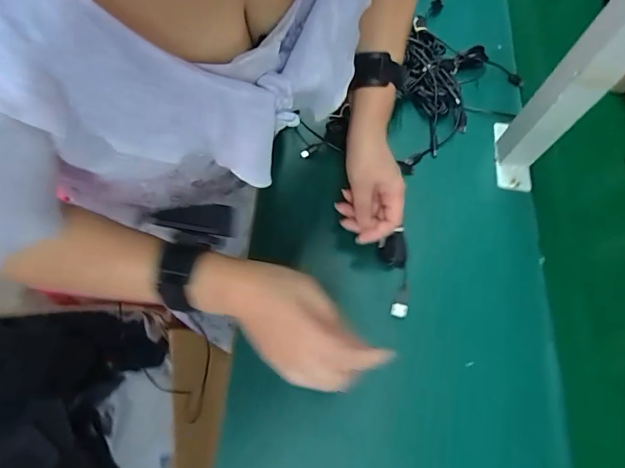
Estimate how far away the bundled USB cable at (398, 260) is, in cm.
48.5
